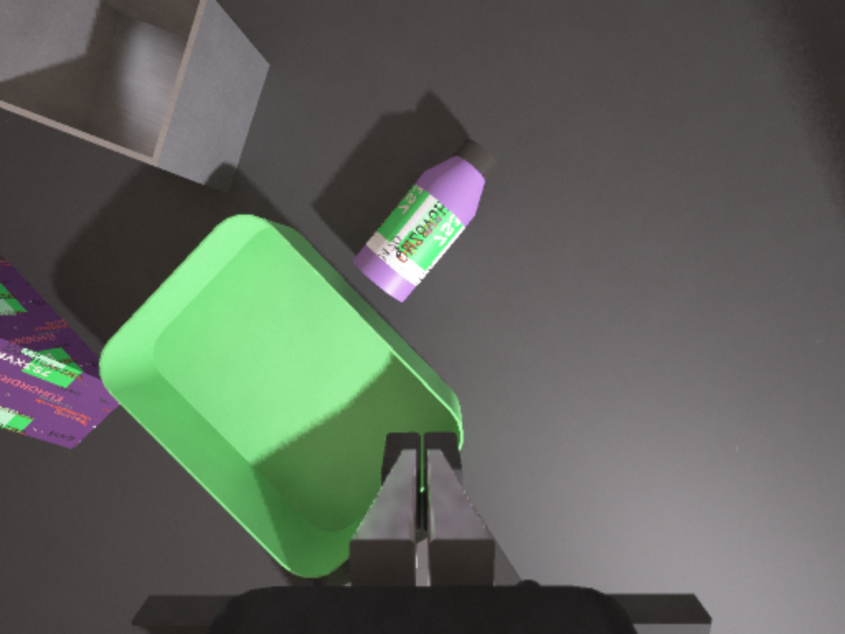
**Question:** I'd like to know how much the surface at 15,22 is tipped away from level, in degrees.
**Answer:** ~90°

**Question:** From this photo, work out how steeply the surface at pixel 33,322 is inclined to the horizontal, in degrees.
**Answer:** ~90°

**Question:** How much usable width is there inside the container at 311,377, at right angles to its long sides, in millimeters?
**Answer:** ~156 millimetres

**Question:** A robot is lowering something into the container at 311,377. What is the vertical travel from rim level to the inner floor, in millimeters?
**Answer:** ~53 millimetres

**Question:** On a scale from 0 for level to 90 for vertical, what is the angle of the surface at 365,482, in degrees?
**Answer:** ~0°

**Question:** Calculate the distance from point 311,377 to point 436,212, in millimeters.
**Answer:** ~160 millimetres

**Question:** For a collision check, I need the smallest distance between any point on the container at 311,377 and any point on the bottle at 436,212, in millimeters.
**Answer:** ~18 millimetres

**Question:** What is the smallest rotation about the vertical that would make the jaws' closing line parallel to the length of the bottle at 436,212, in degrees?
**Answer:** ~50°

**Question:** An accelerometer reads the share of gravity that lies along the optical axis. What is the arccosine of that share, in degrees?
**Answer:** ~6°

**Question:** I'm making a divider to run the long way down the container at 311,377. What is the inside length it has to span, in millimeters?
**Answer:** ~212 millimetres

